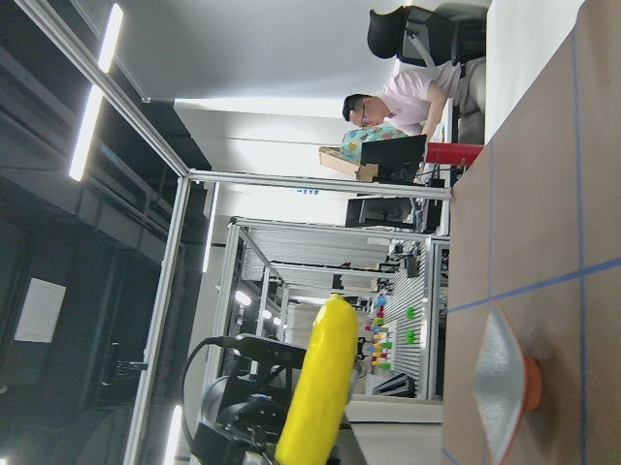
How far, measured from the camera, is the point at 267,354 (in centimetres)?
44.8

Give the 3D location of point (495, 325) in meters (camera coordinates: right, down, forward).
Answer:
(0.338, 0.175, 0.820)

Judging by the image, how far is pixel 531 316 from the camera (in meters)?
0.80

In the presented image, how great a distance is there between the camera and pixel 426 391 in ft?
6.22

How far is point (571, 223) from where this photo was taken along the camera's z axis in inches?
27.01

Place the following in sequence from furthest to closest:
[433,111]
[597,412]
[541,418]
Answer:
[433,111], [541,418], [597,412]

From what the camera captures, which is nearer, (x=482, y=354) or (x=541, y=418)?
(x=541, y=418)

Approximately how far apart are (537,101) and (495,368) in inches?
20.31

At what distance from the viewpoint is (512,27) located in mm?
1343

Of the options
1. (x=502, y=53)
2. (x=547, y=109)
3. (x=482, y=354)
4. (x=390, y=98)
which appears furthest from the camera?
(x=390, y=98)

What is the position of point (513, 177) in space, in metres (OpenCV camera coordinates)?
(0.430, -0.113, 0.947)

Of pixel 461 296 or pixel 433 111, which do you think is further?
pixel 433 111

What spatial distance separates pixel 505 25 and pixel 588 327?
115.0 cm

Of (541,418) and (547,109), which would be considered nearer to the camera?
(541,418)

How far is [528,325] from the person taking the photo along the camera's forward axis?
811mm

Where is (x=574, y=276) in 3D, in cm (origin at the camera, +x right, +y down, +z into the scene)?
(39.2, 6.8, 66.3)

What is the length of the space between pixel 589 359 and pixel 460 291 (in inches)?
27.16

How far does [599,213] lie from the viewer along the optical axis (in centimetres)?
60.9

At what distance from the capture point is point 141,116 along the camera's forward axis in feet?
3.81

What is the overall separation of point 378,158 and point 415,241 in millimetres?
485

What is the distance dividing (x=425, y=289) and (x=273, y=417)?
1.69 m

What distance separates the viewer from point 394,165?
2.34 m

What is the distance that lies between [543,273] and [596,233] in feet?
0.55
